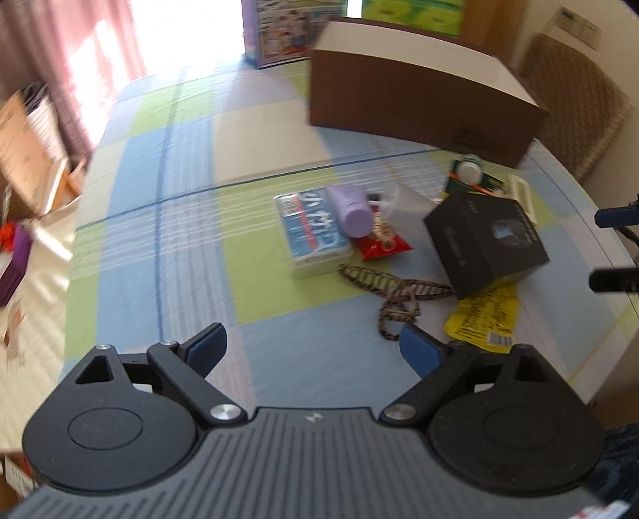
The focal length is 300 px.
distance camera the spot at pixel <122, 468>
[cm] 3.6 cm
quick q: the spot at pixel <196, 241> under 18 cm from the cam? Nope
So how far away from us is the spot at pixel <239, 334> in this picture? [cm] 24.0 cm
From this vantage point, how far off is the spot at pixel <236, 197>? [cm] 32.7 cm
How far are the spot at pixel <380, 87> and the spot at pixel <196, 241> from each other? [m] 0.292 m
